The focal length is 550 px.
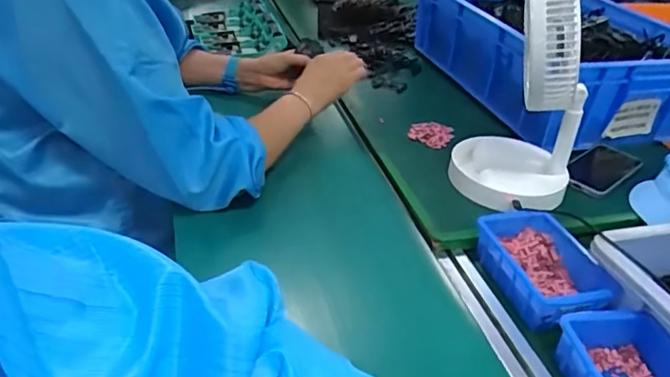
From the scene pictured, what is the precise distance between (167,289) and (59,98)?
1.462ft

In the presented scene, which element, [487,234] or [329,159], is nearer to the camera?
[487,234]

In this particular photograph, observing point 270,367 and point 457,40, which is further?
point 457,40

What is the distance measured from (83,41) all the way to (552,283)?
0.59 meters

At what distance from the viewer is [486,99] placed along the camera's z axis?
1.01 meters

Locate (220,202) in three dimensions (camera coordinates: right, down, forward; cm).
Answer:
(-14.6, 1.8, 69.4)

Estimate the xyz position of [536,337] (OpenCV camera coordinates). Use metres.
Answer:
(0.209, 0.155, 0.582)

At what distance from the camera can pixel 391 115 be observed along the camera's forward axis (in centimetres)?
95.8

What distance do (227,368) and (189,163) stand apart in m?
0.43

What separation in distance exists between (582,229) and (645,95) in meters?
0.24

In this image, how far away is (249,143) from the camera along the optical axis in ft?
2.26

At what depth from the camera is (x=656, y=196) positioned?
2.424 feet

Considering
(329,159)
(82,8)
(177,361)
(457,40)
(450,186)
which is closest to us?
(177,361)

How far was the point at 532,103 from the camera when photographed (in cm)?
66.5

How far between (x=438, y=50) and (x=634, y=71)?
382 mm

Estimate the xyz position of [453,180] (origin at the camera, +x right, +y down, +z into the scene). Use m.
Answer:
(0.165, -0.011, 0.770)

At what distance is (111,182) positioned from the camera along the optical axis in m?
0.72

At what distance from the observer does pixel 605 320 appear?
1.826 feet

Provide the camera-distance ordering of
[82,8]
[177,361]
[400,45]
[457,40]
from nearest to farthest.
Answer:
[177,361], [82,8], [457,40], [400,45]

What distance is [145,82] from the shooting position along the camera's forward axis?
0.59 m

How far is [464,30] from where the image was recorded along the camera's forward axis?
3.180 feet

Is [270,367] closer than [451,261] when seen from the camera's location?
Yes

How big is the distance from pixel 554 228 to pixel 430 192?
17.6 cm
